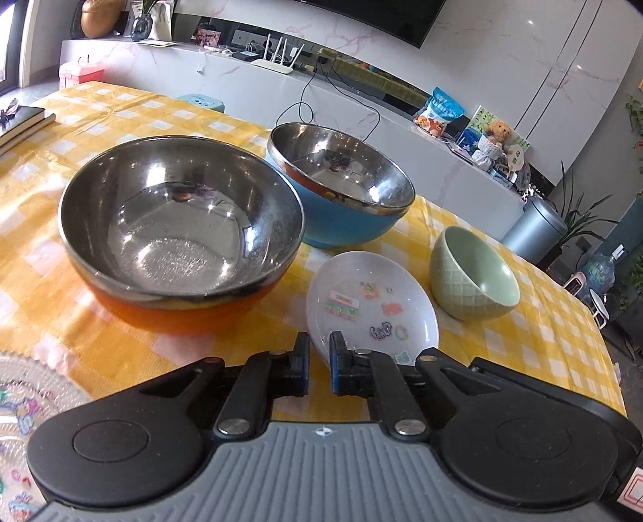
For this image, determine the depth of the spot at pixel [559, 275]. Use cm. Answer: 159 centimetres.
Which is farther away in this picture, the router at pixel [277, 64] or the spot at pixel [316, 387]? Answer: The router at pixel [277, 64] is deeper.
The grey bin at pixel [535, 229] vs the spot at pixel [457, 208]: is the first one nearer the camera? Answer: Yes
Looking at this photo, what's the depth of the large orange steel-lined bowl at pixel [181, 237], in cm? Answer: It's 15 centimetres away.
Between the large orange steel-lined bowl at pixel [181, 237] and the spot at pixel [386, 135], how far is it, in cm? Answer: Roughly 128 centimetres.
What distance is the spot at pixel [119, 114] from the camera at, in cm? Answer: Roughly 28 centimetres from the viewpoint.
